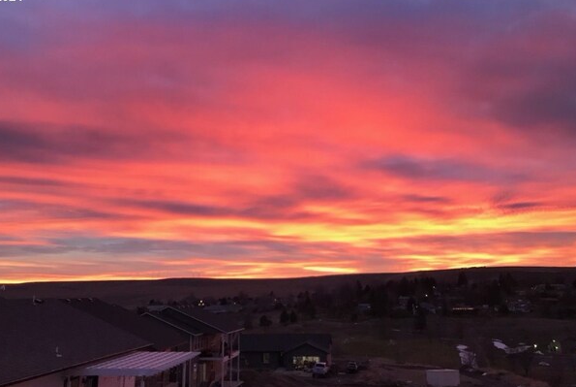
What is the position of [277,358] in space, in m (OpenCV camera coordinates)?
(-1.24, 19.13, 63.71)

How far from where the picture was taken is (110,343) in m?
25.4

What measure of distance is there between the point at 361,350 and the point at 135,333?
174 ft

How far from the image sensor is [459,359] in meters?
69.7

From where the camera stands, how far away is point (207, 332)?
141ft

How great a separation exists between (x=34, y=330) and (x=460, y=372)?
160ft

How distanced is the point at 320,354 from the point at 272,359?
5826mm

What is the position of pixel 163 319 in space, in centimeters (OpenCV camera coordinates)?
(-928, 936, 4077)

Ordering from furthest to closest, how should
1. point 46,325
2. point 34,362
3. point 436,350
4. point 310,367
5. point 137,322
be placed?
point 436,350 > point 310,367 > point 137,322 > point 46,325 > point 34,362

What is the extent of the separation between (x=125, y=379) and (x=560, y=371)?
4951 centimetres

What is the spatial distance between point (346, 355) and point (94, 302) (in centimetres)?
4560

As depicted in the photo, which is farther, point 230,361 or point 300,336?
point 300,336

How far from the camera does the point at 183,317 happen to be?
4367 cm

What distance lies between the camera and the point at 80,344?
2279 cm

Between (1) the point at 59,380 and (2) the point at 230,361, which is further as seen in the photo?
(2) the point at 230,361

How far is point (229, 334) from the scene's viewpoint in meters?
46.8

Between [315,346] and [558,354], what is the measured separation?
120 ft

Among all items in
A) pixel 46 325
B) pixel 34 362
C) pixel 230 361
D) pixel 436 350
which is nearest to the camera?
pixel 34 362

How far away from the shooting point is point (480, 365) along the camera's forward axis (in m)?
66.2

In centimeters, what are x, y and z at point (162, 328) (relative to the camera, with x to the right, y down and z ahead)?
(-866, 927, 3777)

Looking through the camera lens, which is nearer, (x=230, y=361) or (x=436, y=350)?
(x=230, y=361)

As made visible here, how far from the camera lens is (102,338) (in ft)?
84.9

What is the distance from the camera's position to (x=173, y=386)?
31.4 metres
